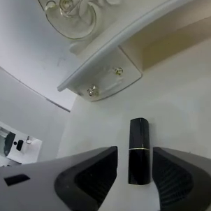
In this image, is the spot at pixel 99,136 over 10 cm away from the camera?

Yes

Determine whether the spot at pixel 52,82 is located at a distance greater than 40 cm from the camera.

Yes

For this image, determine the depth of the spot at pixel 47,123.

65.1 cm

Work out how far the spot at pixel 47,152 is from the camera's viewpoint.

60.7 cm

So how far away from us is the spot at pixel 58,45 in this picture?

32.6 cm

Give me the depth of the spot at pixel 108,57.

15.5 cm

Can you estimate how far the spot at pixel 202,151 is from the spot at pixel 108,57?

17.3 cm

